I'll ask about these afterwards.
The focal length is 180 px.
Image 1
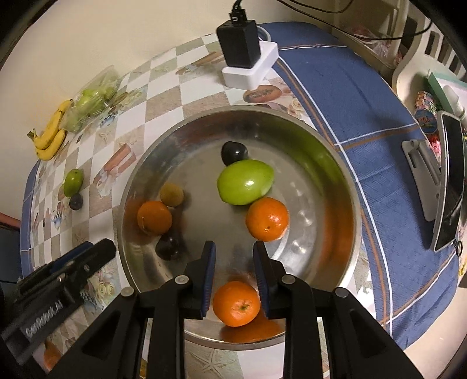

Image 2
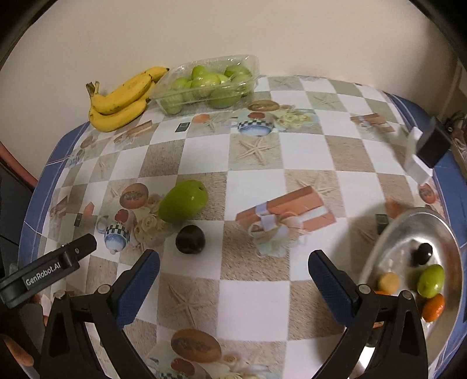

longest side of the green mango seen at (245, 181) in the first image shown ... 0.052 m
